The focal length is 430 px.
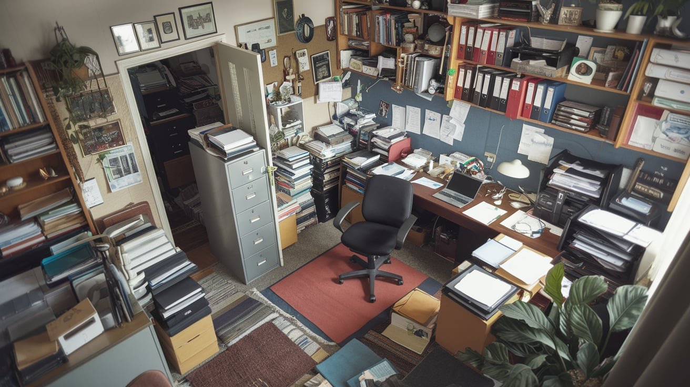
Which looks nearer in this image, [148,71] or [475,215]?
[475,215]

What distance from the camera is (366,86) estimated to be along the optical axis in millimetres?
4719

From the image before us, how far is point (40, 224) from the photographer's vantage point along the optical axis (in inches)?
115

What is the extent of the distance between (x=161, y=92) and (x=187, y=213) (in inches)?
54.2

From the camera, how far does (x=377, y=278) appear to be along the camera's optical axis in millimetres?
3971

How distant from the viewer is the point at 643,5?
2.52 meters

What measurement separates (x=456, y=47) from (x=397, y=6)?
715 mm

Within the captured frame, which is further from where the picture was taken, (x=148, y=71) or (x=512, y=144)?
(x=148, y=71)

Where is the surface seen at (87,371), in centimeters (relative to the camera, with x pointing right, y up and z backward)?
(-145, -100, -244)

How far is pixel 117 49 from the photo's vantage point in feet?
10.0

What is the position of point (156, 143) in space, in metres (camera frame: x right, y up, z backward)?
(-2.10, 0.55, -4.84)

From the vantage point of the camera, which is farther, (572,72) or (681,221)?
(572,72)

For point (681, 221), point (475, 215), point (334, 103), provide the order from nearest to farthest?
1. point (681, 221)
2. point (475, 215)
3. point (334, 103)

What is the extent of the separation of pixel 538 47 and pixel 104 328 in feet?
11.6

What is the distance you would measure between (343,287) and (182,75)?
312 cm

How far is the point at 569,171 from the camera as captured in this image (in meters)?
3.24

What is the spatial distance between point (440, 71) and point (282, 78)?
1505 mm

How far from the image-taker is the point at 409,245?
4391 mm

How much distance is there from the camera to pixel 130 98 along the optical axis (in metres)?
3.21

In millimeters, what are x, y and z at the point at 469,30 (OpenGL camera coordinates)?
(981, 1279, -3416)

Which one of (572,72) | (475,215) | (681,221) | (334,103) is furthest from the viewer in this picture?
(334,103)

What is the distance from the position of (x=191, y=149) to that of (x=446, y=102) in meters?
2.32

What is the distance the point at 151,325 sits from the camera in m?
2.63
